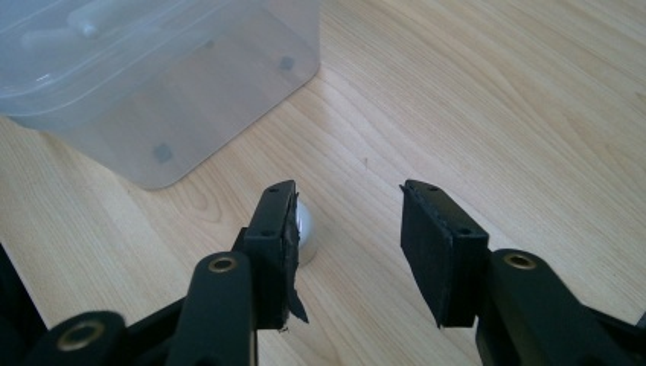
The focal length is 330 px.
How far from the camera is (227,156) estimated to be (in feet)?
0.785

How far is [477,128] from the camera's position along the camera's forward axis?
242mm

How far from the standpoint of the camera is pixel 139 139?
0.182 m

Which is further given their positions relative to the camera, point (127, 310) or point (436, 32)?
point (436, 32)

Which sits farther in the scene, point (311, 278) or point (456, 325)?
point (311, 278)

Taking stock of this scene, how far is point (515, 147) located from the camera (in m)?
0.235

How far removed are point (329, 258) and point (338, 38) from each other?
0.182m

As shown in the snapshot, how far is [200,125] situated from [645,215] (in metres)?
0.292

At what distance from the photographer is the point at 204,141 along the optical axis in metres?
0.222

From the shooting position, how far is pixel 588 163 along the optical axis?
0.229 meters

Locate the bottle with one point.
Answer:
[307, 229]

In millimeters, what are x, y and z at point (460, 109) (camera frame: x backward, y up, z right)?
(-249, 55, 104)

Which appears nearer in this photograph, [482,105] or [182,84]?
[182,84]

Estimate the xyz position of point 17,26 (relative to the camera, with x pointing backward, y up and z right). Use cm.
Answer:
(-12.7, 6.0, -11.7)

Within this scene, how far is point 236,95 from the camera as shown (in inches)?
8.37

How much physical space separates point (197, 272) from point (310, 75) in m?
0.218

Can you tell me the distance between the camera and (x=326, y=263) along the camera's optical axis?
8.23 inches

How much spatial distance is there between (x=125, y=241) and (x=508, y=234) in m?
0.250
